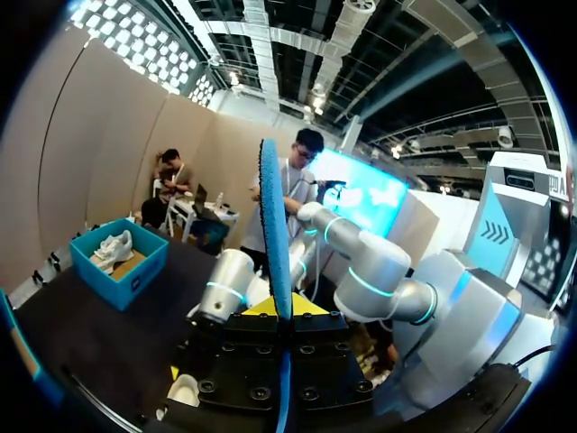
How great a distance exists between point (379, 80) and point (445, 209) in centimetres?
346.5

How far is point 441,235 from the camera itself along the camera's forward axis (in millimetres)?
2227

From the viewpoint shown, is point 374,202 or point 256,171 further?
point 256,171

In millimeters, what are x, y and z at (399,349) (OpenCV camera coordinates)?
(353, 402, 418)

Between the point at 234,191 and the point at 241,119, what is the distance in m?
1.01

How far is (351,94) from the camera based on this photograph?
4.70 meters

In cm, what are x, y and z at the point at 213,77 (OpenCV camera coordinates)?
(-270.6, -526.8, 513.1)

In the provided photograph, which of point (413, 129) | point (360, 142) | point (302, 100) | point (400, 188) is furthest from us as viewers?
point (360, 142)

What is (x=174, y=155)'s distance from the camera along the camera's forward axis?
2.06 m

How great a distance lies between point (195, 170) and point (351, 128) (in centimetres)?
506.9

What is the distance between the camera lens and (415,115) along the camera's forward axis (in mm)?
3754

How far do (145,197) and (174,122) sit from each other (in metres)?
1.08

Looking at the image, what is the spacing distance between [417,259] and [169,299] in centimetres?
307.9

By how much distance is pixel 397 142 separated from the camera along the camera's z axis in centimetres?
573.1

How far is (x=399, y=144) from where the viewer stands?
18.072ft

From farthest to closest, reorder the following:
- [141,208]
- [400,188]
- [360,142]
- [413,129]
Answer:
[360,142]
[413,129]
[141,208]
[400,188]

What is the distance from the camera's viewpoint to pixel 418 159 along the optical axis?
5664 mm

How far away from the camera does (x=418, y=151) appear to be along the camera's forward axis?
5.16 meters

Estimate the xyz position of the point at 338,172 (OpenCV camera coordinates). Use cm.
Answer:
(52.7, -49.4, 186.6)

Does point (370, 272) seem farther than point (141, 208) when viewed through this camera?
No

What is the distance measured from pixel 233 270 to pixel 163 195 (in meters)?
2.15

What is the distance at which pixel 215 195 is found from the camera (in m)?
2.50

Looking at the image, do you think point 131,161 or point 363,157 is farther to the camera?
point 363,157
